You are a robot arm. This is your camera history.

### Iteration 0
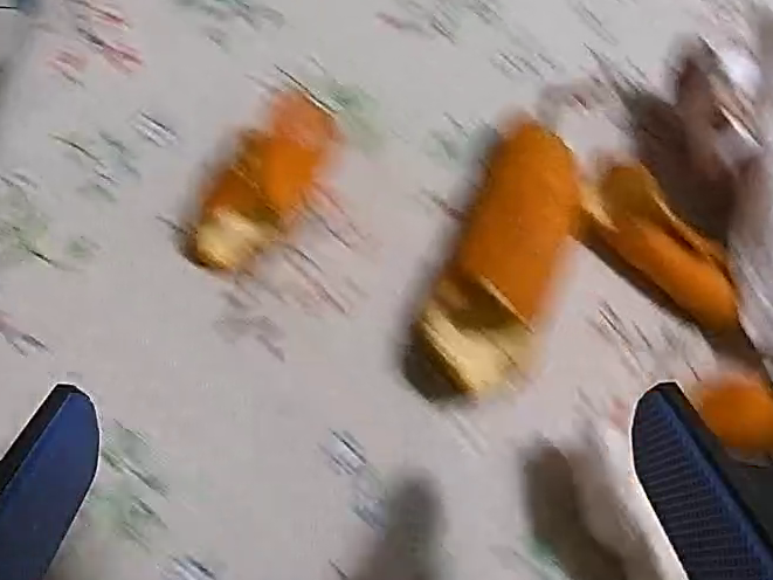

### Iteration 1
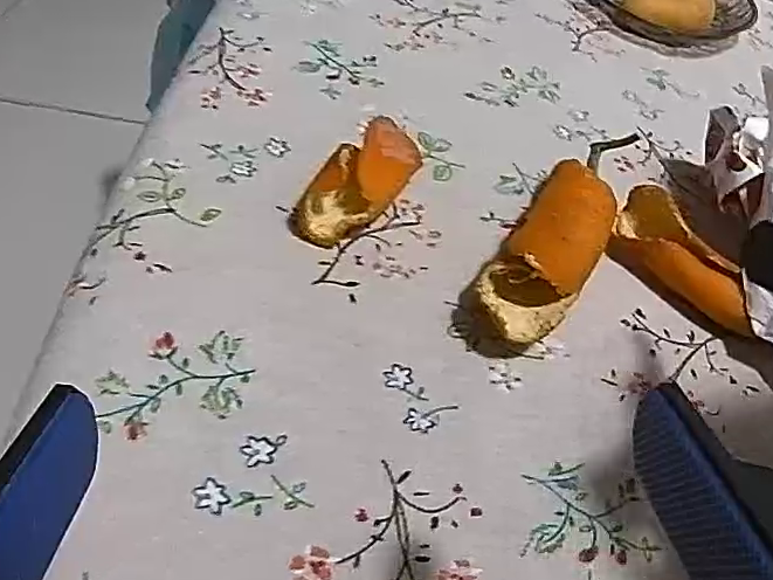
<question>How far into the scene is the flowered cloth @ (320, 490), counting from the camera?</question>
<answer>Its depth is about 169 mm.</answer>
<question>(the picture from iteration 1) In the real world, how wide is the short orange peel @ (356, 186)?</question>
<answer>About 26 mm across.</answer>
